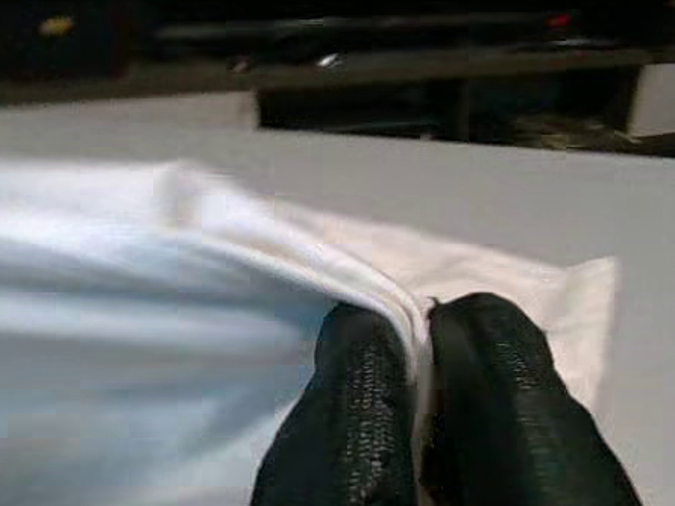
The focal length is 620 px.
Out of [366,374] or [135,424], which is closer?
[366,374]

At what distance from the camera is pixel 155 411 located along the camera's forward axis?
10.5 cm

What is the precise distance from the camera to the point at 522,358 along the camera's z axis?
7.2cm

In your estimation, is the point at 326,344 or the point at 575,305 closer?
the point at 326,344

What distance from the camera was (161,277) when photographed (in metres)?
0.093

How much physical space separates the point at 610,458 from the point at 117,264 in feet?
0.236

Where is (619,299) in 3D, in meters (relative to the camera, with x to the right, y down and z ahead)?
(0.170, 0.028, 0.357)

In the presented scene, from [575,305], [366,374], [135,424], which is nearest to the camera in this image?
[366,374]

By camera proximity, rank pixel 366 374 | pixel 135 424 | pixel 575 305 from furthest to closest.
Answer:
1. pixel 575 305
2. pixel 135 424
3. pixel 366 374

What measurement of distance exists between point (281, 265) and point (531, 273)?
32.5 cm

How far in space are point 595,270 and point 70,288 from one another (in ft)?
1.167

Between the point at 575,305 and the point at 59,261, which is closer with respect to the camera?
the point at 59,261

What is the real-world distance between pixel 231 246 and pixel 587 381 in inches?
9.89

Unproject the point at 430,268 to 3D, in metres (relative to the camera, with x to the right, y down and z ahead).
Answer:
(0.060, 0.010, 0.394)

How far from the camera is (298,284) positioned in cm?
8.8

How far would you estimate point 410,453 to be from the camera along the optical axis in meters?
0.065

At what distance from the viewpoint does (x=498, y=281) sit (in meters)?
0.376

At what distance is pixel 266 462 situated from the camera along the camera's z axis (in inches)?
2.60

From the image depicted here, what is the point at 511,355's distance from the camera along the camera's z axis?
72 mm

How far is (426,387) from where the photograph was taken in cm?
8.2

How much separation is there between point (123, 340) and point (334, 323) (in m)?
0.037

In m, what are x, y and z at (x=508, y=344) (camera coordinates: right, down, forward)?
(0.021, 0.011, 0.074)
